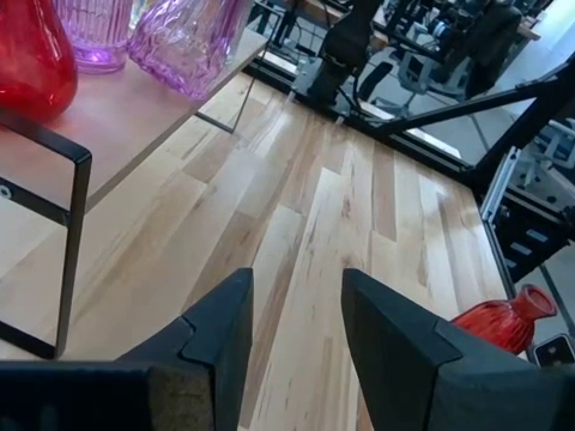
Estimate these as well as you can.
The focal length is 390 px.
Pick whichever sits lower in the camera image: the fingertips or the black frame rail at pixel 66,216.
the fingertips
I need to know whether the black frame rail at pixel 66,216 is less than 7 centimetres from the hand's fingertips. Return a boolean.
false
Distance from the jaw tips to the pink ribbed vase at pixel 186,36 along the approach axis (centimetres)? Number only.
18.9
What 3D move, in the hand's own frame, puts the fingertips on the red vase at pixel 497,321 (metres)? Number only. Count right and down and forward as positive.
+0.226, +0.179, +0.241
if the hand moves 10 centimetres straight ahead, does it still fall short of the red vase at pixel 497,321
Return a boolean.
true
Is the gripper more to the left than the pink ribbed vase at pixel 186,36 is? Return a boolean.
false
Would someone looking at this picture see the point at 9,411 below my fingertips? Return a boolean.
true
